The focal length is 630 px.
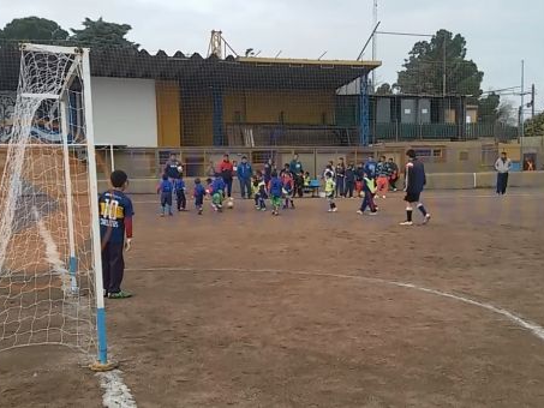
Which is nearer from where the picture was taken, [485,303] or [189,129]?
[485,303]

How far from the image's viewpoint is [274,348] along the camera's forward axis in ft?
17.9

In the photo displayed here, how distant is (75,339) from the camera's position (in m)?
5.92

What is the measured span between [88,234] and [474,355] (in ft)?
28.5

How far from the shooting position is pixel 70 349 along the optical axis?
5580mm

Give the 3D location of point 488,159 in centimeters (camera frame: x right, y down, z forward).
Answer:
(1212, -253, 3535)

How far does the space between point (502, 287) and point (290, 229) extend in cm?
704

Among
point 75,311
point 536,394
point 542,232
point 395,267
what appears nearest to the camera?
point 536,394

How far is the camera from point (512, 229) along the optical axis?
1428cm

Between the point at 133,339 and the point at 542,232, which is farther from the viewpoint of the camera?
the point at 542,232

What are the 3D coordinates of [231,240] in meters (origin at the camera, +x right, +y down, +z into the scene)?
(-0.83, 0.74, 12.89)

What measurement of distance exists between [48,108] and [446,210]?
43.8 feet

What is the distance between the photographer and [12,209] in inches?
313

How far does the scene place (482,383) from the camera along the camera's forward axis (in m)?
4.59

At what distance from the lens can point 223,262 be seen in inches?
404

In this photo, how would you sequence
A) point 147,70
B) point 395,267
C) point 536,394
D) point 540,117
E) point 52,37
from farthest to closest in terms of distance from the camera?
point 540,117, point 52,37, point 147,70, point 395,267, point 536,394

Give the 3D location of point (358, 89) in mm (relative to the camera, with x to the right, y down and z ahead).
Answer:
(5830, -7730, 42651)

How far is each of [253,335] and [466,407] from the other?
2258 mm

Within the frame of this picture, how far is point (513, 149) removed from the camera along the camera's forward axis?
37.5 m

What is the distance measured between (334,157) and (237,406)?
94.9ft

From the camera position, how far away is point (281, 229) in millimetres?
14623

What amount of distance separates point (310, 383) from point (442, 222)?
11991 millimetres
